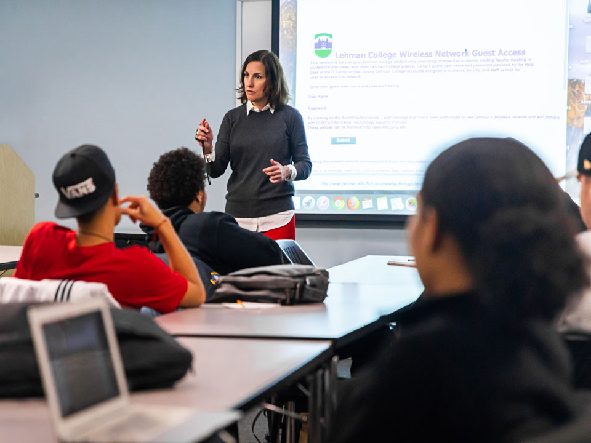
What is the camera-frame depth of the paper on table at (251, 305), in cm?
408.9
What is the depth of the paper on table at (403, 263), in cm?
508.1
